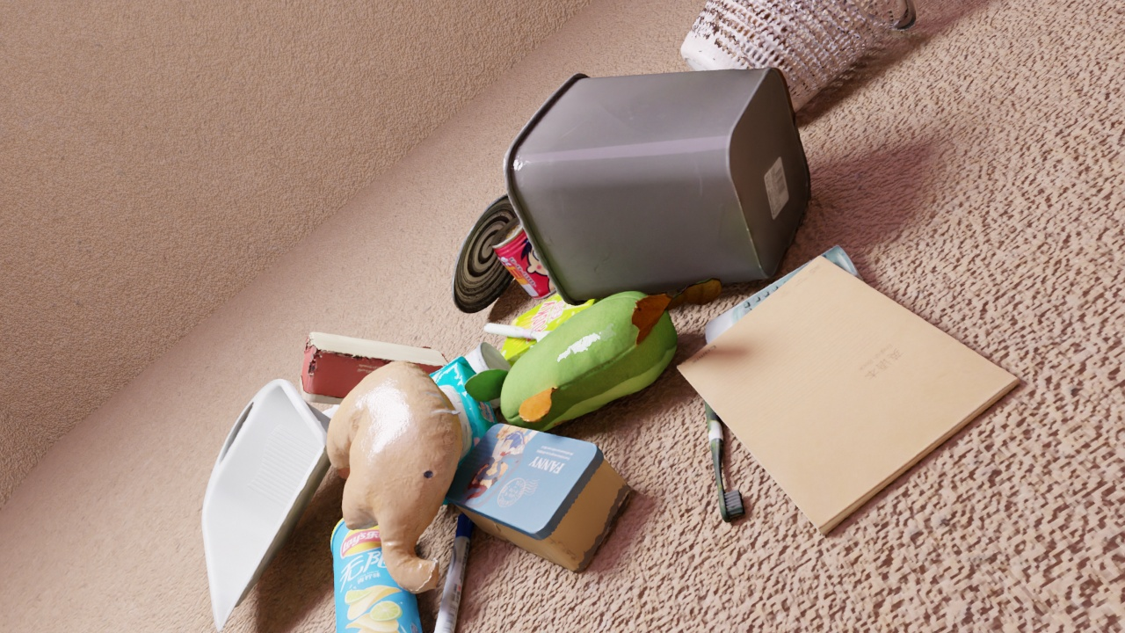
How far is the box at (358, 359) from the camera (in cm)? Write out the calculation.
Endpoints: (305, 345), (444, 364)
Physical size ≈ 16.8 cm
Size in pixels = sqrt((444 - 305)^2 + (364 - 345)^2) = 140 px
Focal length ≈ 810 px
Depth = focal length * physical size / size in pixels = 810 * 16.8 / 140 = 97.2 cm
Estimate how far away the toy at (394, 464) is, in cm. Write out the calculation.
Endpoints: (426, 372), (390, 576)
Physical size ≈ 18.2 cm
Size in pixels = sqrt((426 - 390)^2 + (576 - 372)^2) = 207 px
Depth = focal length * physical size / size in pixels = 810 * 18.2 / 207 = 71.2 cm
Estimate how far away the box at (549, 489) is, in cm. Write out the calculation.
Endpoints: (465, 457), (613, 524)
Physical size ≈ 13.4 cm
Size in pixels = sqrt((613 - 465)^2 + (524 - 457)^2) = 162 px
Depth = focal length * physical size / size in pixels = 810 * 13.4 / 162 = 67.0 cm
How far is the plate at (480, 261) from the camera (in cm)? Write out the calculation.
Endpoints: (490, 204), (483, 309)
Physical size ≈ 14.0 cm
Size in pixels = sqrt((490 - 483)^2 + (309 - 204)^2) = 105 px
Depth = focal length * physical size / size in pixels = 810 * 14.0 / 105 = 108.0 cm
